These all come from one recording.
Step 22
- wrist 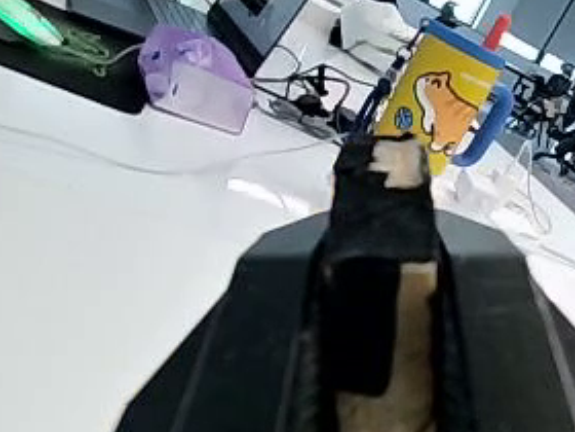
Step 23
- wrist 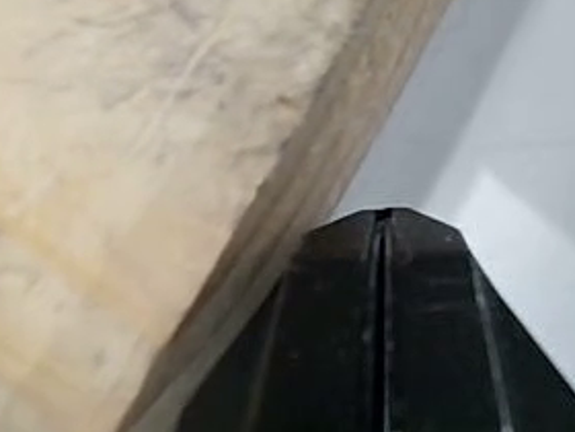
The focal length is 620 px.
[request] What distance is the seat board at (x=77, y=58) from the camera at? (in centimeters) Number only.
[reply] 9.3
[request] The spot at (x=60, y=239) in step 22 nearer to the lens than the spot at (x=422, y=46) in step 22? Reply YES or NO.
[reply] YES
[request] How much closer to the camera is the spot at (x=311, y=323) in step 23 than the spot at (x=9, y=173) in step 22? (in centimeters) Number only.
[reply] 35.8
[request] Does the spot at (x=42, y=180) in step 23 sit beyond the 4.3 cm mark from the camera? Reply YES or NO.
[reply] YES
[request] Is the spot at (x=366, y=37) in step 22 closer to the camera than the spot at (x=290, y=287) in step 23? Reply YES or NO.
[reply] NO
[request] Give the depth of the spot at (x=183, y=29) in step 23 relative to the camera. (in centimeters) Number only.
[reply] 8.9
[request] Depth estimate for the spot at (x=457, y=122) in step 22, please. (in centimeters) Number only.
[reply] 57.1
